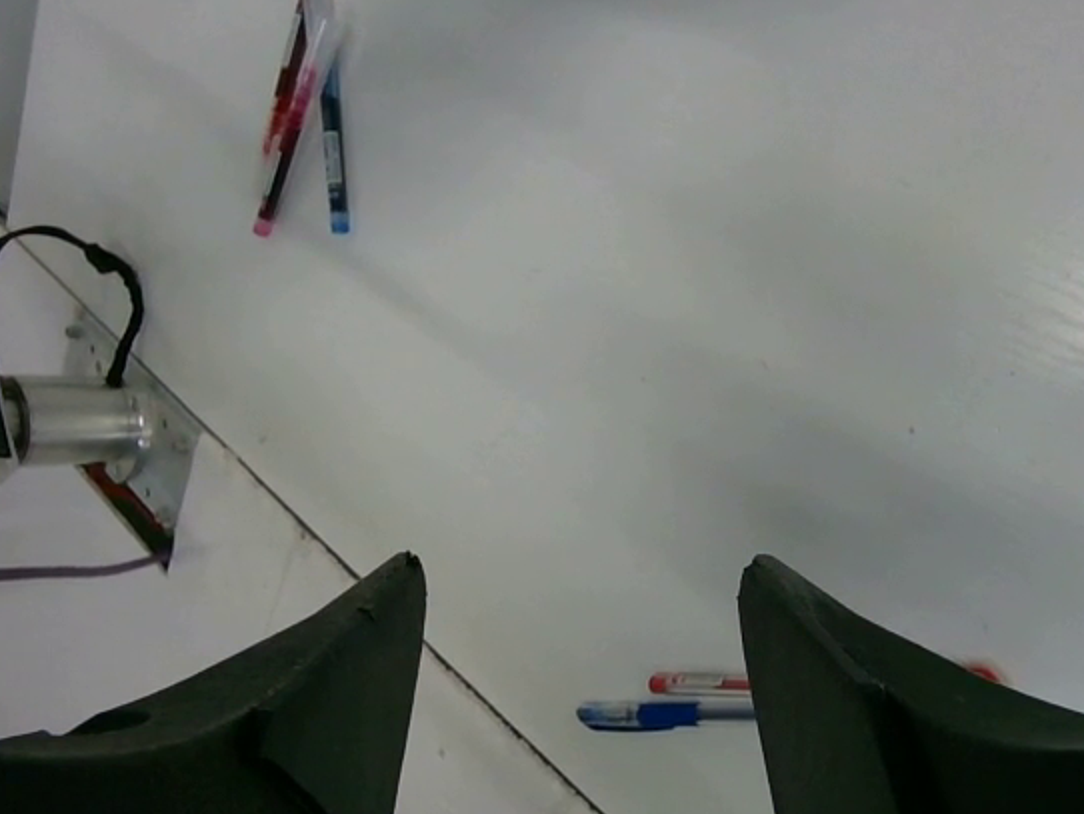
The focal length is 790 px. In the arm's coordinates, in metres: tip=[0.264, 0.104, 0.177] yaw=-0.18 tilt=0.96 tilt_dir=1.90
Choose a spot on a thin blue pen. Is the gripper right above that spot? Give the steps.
Thin blue pen: at (603, 717)
Going straight down, the gripper lands at: (864, 488)
Error right in the picture ≈ -0.122 m
Error up in the picture ≈ -0.118 m
Picture right, in the arm's axes = (cos(yaw), sin(yaw)) = (cos(-0.18), sin(-0.18)) = (0.984, -0.179)
Picture up, in the arm's axes = (-sin(yaw), cos(yaw)) = (0.179, 0.984)
Move = error right × picture right + error up × picture up = -0.122 × (0.984, -0.179) + (-0.118) × (0.179, 0.984) = (-0.141, -0.094) m
New position = tip + move = (0.264, 0.104) + (-0.141, -0.094) = (0.123, 0.010) m
Distance to move = √((-0.141)² + (-0.094)²) = 0.169 m
Lined up (within 0.02 m)? 0.169 ≥ 0.02, so no
